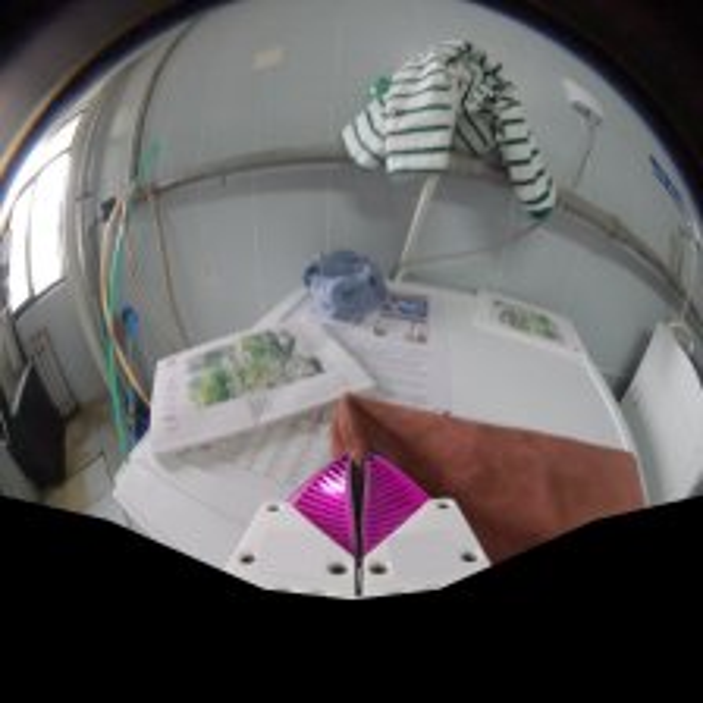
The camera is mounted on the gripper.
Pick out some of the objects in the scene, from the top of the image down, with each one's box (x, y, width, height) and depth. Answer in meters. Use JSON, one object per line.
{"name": "metal pipe", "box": [154, 144, 198, 51], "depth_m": 0.425}
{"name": "metal pipe", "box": [449, 154, 63, 31], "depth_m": 0.366}
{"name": "blue cloth", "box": [304, 251, 85, 69], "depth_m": 0.434}
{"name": "white book", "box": [474, 292, 113, 66], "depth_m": 0.455}
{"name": "white book", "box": [151, 320, 222, 148], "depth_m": 0.265}

